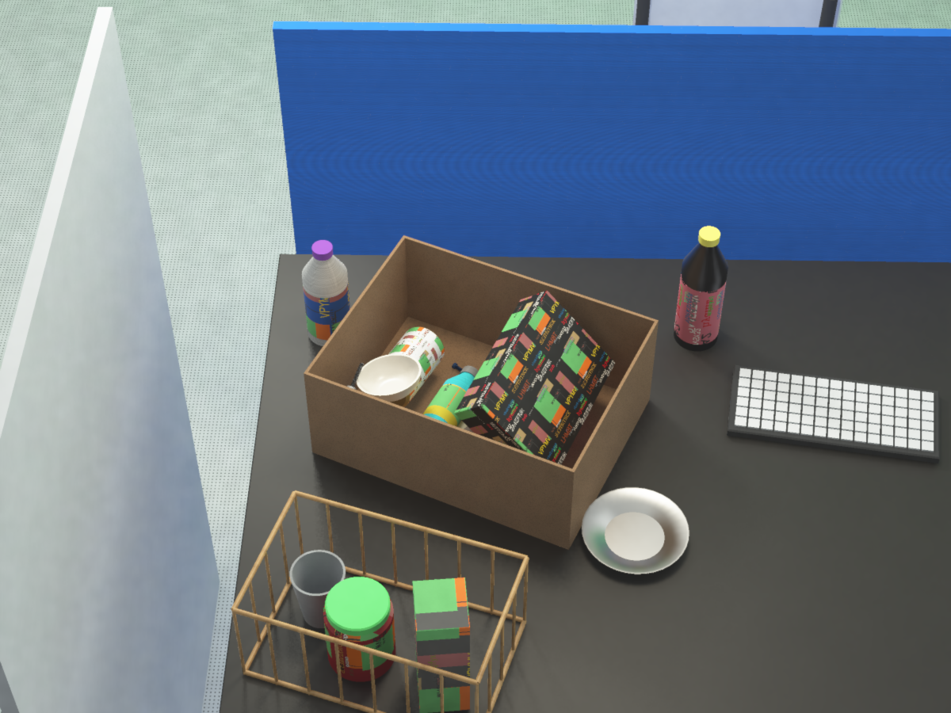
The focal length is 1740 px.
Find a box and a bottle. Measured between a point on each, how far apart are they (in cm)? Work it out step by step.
Box: at (536, 381), depth ≈ 238.6 cm
Bottle: at (324, 292), depth ≈ 254.3 cm
Gap in the image plane ≈ 33.1 cm
Depth gap = 254.3 - 238.6 = 15.7 cm
Distance = √(gap in the image plane² + depth gap²) = √(33.1² + 15.7²) = 36.6 cm
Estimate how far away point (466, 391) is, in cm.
246.3
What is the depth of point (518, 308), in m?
2.458
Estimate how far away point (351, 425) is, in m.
2.402
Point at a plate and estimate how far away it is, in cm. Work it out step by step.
Position in the image: (635, 530)
Edges: (582, 530), (688, 530)
Span in pixels = 688 - 582 = 106 px
True span ≈ 14.5 cm
Distance = focal length · true span / span in pixels = 1740 · 14.5 / 106 = 238.0 cm
